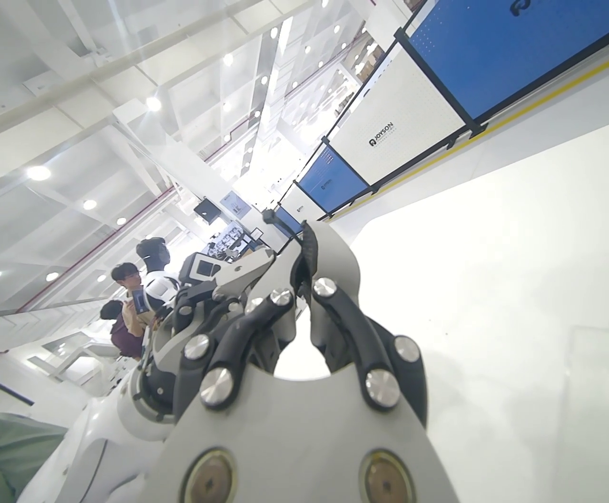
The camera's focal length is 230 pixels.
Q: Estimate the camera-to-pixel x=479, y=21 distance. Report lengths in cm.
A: 150
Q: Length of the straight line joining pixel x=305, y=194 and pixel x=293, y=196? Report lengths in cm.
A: 34
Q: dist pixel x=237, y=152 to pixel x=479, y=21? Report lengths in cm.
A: 650
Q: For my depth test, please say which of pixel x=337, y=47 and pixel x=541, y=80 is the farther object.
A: pixel x=337, y=47
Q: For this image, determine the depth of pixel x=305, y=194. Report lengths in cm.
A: 402
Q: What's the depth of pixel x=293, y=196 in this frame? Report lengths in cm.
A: 426
